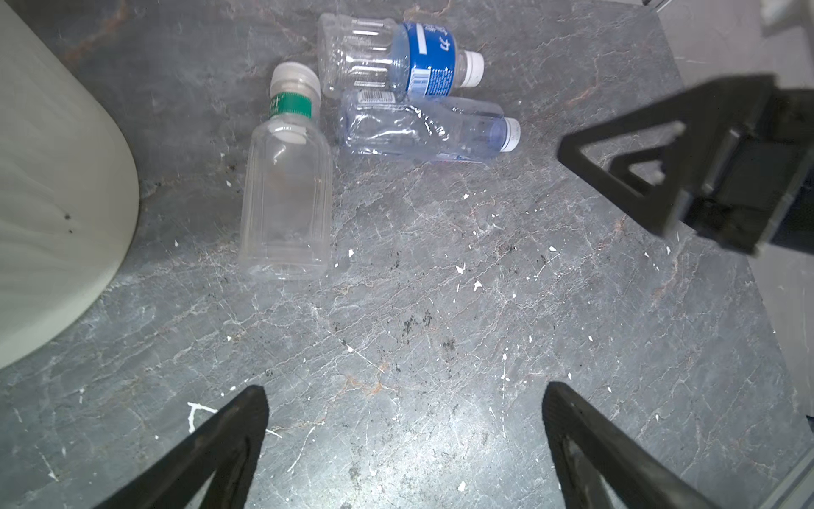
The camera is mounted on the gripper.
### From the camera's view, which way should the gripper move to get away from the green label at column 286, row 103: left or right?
right

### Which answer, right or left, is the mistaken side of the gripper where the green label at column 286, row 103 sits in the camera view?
right

